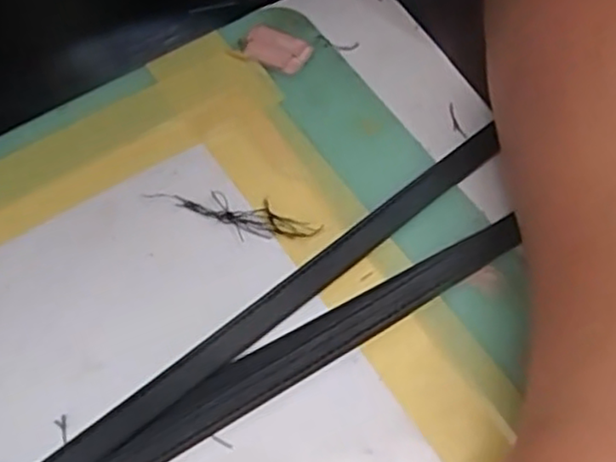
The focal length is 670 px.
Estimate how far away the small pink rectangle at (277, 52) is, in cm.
32.8
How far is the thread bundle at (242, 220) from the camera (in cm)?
29.1
